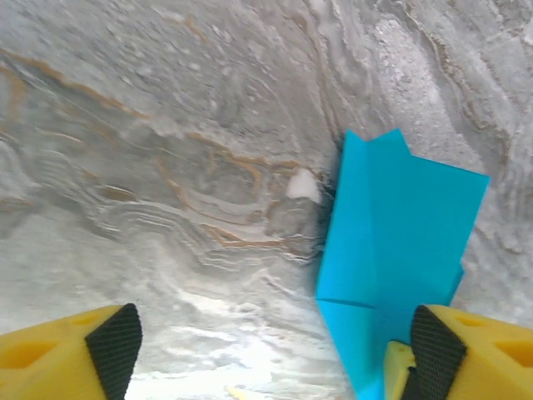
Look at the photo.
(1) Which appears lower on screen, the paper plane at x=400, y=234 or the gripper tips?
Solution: The gripper tips are lower in the shot.
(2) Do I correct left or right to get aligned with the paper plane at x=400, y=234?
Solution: My answer: right.
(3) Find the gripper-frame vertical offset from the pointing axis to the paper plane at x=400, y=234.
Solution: It's 0.030 meters down.
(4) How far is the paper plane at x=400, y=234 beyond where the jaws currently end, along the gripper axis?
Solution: Something like 0.098 meters.
